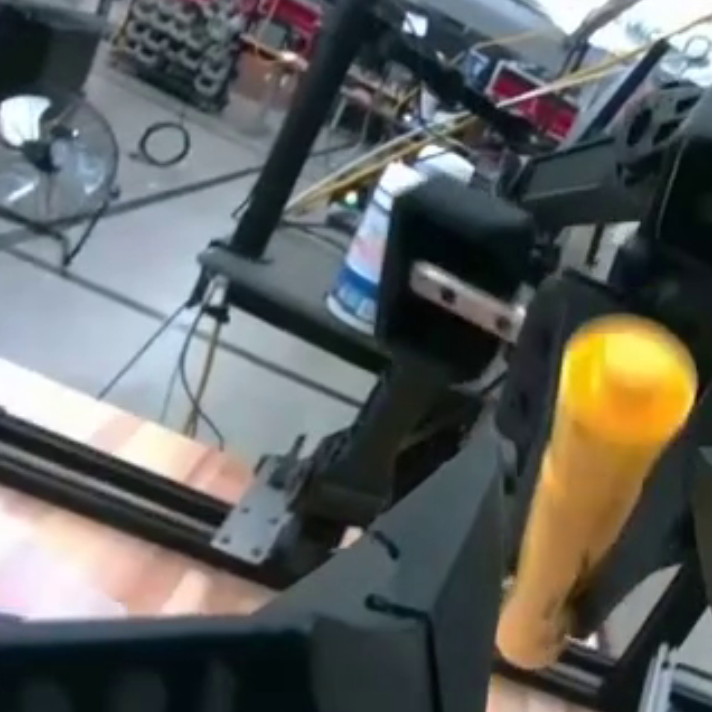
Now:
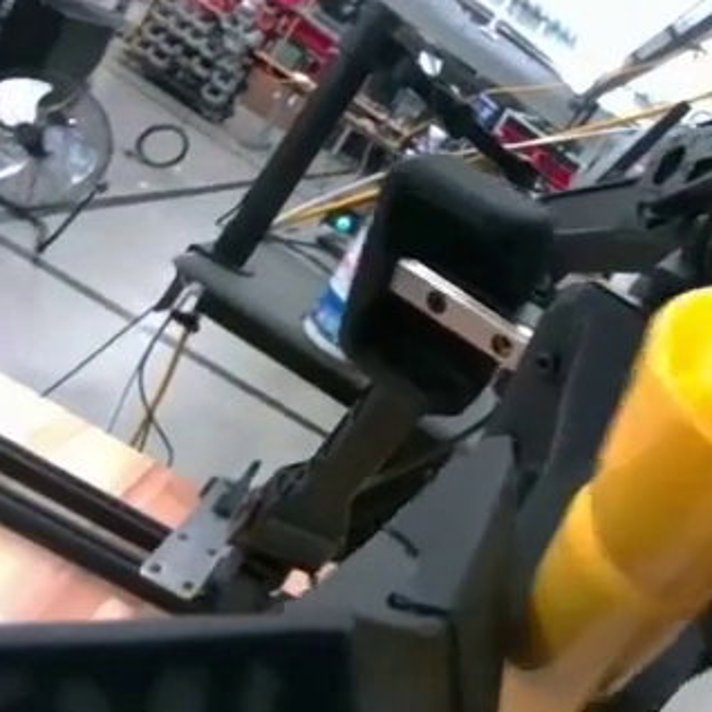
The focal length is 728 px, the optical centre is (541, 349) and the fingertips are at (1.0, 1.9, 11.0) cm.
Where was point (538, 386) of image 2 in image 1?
[532, 361]
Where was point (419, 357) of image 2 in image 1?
[439, 336]
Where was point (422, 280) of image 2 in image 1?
[434, 281]
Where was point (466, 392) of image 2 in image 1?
[481, 360]
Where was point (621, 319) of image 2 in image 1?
[589, 301]
